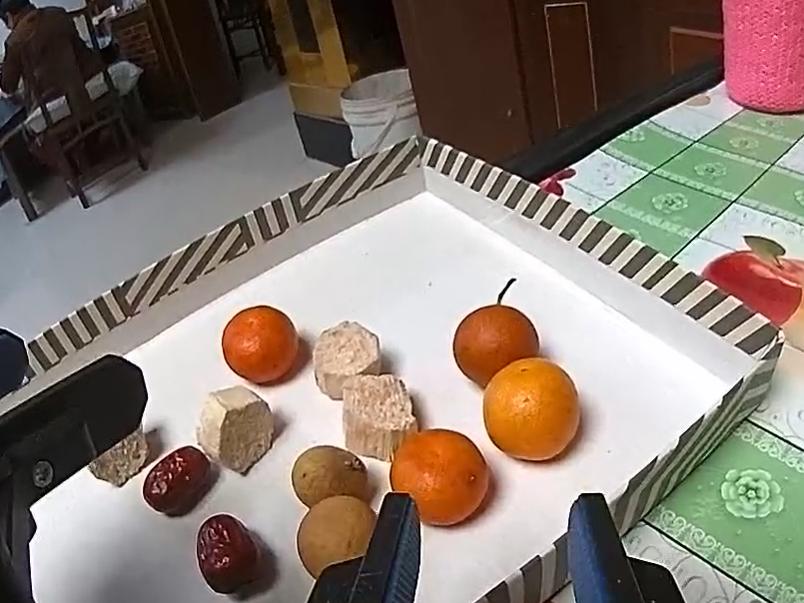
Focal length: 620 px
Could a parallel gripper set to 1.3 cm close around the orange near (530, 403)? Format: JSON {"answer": false}
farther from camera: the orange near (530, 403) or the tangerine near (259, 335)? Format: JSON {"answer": "tangerine"}
